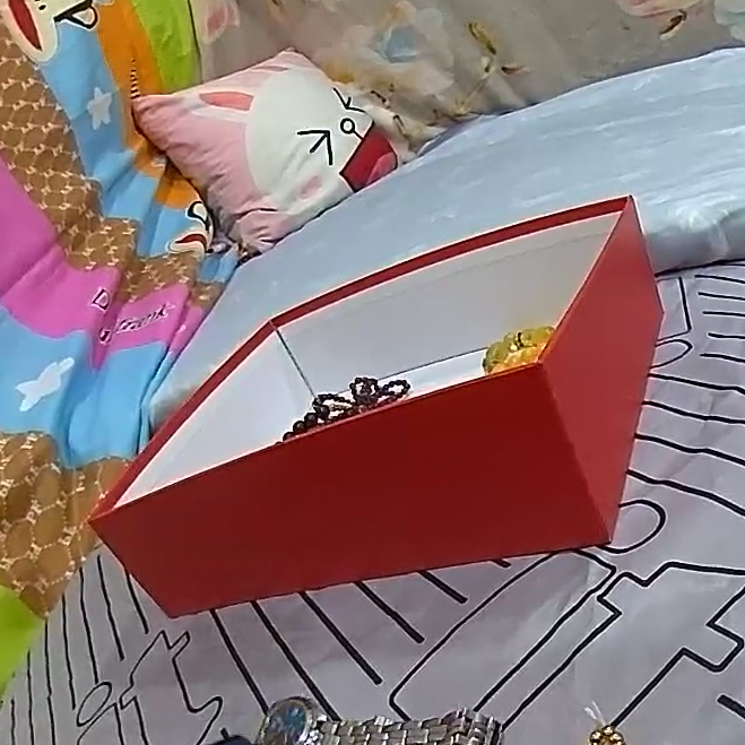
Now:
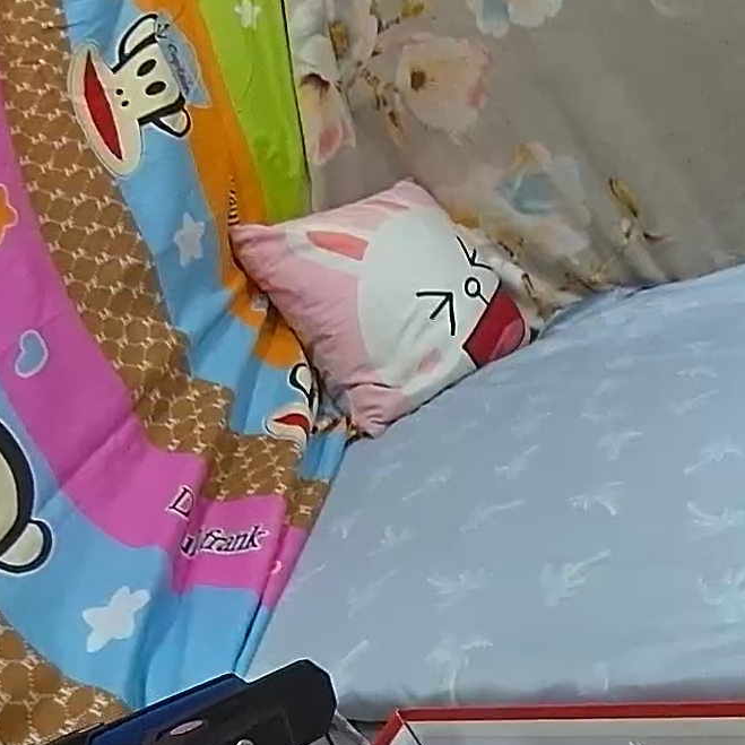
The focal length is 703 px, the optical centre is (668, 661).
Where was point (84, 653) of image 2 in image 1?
[17, 413]
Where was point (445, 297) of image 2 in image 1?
[323, 135]
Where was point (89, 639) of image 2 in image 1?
[23, 402]
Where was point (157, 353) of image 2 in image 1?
[75, 196]
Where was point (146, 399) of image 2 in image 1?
[67, 233]
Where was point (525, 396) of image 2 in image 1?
[393, 192]
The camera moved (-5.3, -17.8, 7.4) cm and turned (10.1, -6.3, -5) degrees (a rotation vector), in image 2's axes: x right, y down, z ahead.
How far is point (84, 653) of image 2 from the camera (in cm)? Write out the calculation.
In image 1: (17, 413)
Lens distortion: too large to triangulate
Depth by eye ≈ 39.3 cm
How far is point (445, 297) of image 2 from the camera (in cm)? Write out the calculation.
In image 1: (323, 135)
Lens distortion: too large to triangulate
Depth by eye ≈ 81.3 cm
